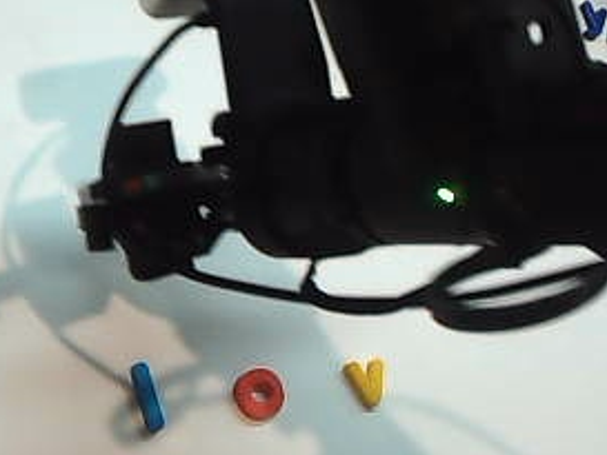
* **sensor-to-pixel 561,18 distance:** 30 centimeters
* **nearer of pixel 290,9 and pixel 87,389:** pixel 290,9
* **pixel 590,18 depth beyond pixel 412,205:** 43 centimeters
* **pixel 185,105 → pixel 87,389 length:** 17 centimeters
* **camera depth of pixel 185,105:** 54 centimeters
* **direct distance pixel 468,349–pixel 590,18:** 32 centimeters
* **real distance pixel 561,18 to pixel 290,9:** 12 centimeters
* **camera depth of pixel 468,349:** 57 centimeters
